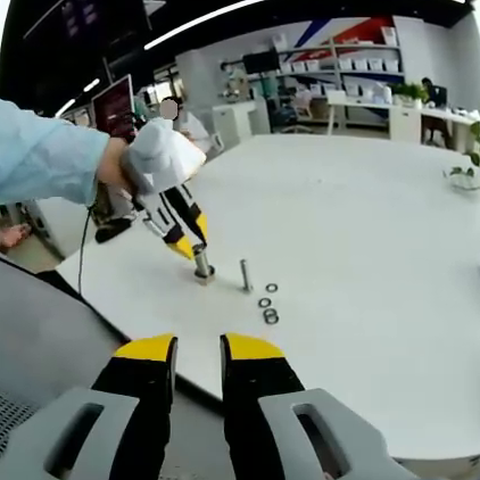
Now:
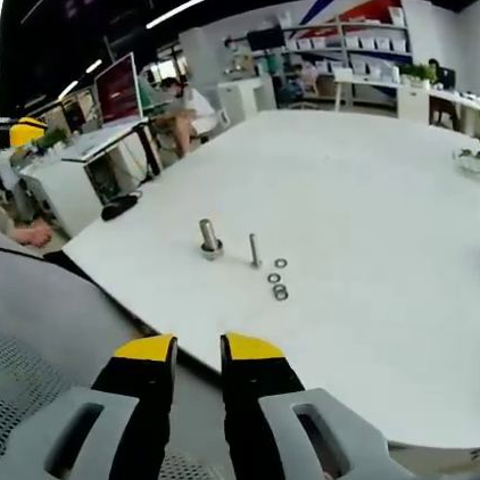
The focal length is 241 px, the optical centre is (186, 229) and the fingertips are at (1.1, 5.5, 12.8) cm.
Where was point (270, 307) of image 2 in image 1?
[261, 331]
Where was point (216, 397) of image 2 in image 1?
[214, 422]
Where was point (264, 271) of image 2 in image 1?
[255, 296]
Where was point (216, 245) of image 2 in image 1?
[209, 271]
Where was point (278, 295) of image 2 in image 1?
[269, 319]
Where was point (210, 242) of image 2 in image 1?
[203, 269]
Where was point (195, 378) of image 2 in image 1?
[192, 403]
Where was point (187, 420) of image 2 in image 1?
[185, 442]
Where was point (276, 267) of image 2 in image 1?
[267, 292]
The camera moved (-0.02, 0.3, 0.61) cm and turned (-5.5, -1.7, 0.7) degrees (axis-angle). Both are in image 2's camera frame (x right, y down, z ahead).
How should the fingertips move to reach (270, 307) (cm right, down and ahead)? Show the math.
Same point in image 1: (261, 331)
Lens distortion: too large to triangulate
Depth ≈ 28.6 cm
Right of the camera ≈ 10.7 cm
Down from the camera ≈ 10.0 cm
Offset = (right, down, depth) - fingertips = (10.7, 10.0, 28.6) - (1.1, 5.5, 12.8) = (9.6, 4.5, 15.8) cm
Between the fingers? no
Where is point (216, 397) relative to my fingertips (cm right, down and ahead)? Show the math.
Same point in image 1: (214, 422)
Lens distortion: too large to triangulate
Depth ≈ 21.4 cm
Right of the camera ≈ 3.2 cm
Down from the camera ≈ 18.2 cm
Offset = (right, down, depth) - fingertips = (3.2, 18.2, 21.4) - (1.1, 5.5, 12.8) = (2.1, 12.7, 8.6) cm
Between the fingers? no
